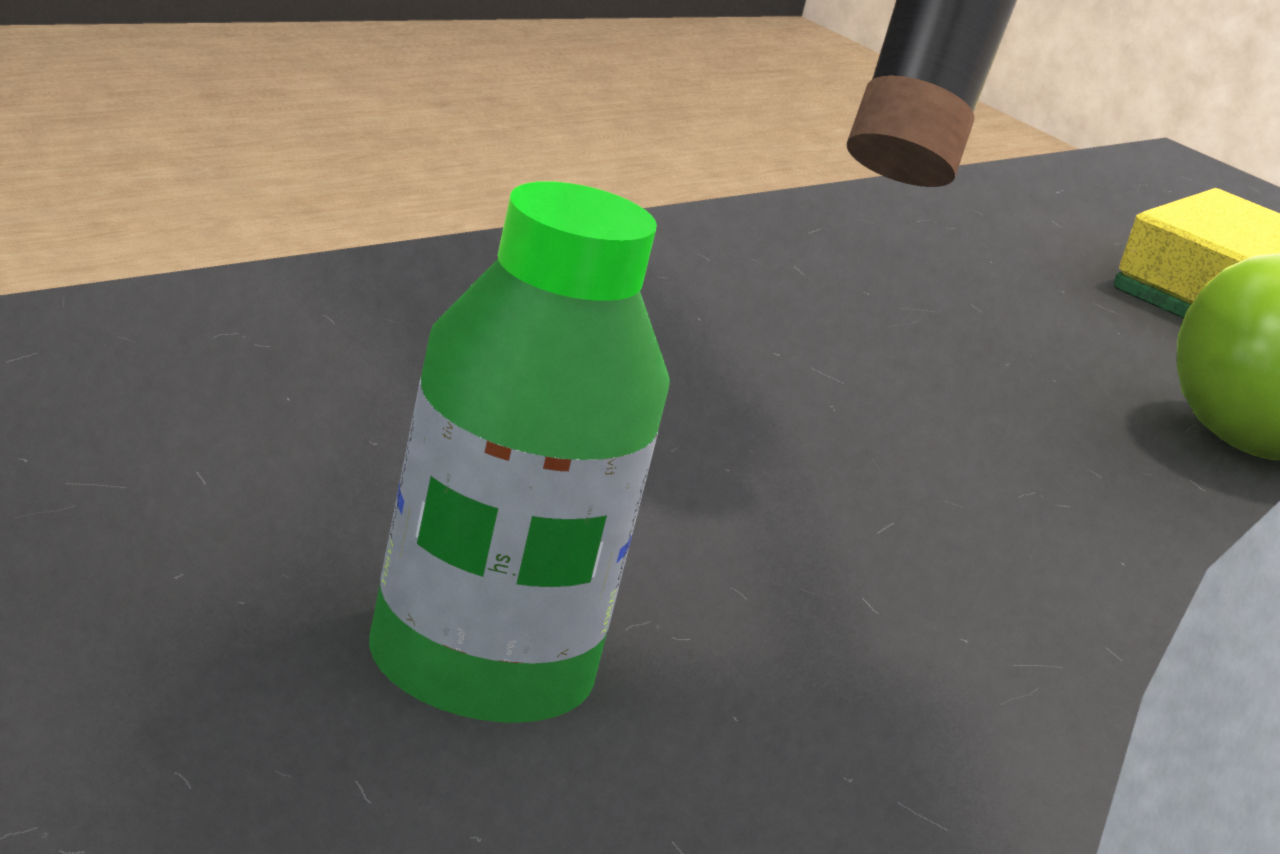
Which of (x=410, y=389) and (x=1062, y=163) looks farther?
(x=1062, y=163)

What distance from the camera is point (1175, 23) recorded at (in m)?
3.580

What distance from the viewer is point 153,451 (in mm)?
529

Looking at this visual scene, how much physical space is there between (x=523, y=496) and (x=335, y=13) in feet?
10.184

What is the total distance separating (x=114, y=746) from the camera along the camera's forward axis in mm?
419

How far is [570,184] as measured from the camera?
446 millimetres

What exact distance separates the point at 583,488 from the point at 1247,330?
299 mm

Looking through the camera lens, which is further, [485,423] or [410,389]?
[410,389]

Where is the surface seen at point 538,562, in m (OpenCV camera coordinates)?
(-0.021, 0.028, 0.440)

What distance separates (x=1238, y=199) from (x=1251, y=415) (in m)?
0.205

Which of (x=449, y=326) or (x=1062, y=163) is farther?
(x=1062, y=163)

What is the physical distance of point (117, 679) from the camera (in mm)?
439

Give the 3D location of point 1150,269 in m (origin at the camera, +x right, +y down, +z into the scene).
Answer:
(0.188, -0.058, 0.797)

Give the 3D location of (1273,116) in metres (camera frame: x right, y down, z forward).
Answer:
(1.016, -0.498, 3.473)

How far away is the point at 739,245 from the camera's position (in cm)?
75.8

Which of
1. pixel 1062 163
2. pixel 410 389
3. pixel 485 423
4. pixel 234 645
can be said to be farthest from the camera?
pixel 1062 163

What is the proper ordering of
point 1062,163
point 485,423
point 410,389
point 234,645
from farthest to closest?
point 1062,163
point 410,389
point 234,645
point 485,423

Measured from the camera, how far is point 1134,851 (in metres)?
0.211

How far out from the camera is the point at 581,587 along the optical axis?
1.470 ft

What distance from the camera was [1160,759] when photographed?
0.209m

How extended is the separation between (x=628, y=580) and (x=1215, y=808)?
33.6 centimetres

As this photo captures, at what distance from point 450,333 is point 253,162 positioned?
7.918ft

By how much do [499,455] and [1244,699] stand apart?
9.97 inches
